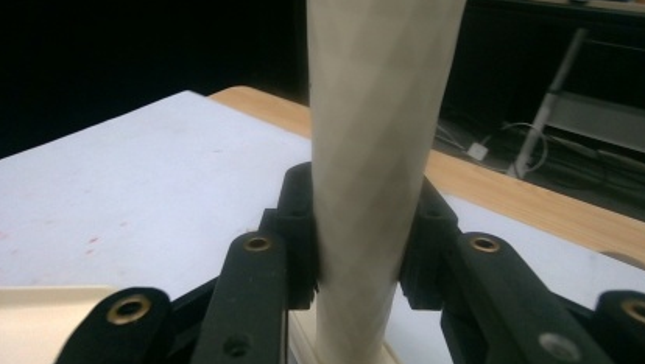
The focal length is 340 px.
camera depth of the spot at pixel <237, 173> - 33.9 centimeters
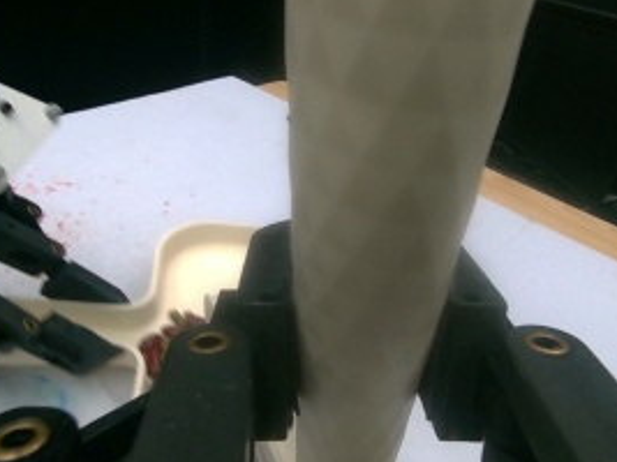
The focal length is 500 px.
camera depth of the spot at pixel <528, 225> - 42.4 centimeters
